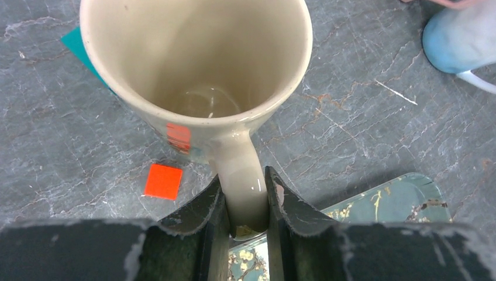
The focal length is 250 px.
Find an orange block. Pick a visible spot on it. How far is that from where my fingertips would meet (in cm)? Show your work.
Where the fingertips would meet: at (248, 173), depth ≈ 14.9 cm
Orange block: at (164, 175), depth ≈ 20.1 cm
Forward = object depth - fingertip depth = 20.1 - 14.9 = 5.2 cm
Right of the fingertips ≈ -6.8 cm
Down from the fingertips ≈ 0.9 cm
Total distance = √(forward² + right² + down²) = √(5.2² + (-6.8)² + 0.9²) = 8.6 cm
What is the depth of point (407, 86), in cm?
31.2
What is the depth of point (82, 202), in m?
0.205
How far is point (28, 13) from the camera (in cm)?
20.6
